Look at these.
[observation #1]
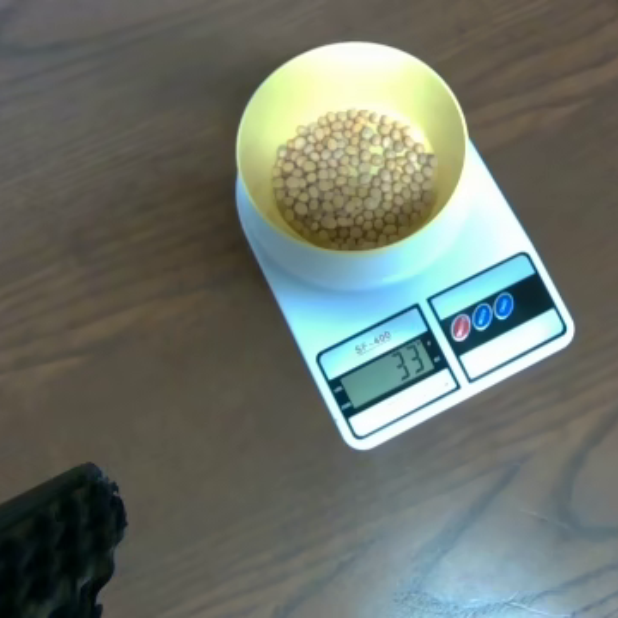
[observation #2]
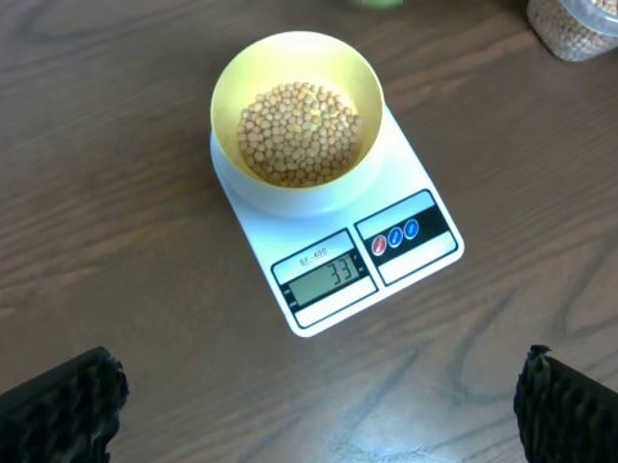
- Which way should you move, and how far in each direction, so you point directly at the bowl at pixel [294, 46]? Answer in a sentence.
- It needs 0.8 in to the left and 2.3 in up.
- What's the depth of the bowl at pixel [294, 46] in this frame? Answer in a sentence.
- Its depth is about 11.9 in.
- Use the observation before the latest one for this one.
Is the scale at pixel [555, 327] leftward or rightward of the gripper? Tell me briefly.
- Right, I think.
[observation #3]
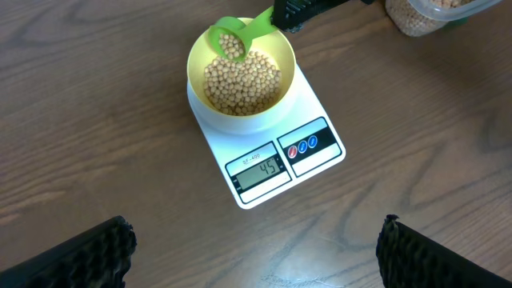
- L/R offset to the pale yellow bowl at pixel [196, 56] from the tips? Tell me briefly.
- Maybe 2.8 in to the left.
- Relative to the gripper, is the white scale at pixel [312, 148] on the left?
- no
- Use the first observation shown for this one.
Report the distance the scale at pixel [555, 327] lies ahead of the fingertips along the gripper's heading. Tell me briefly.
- Close to 8.7 in.
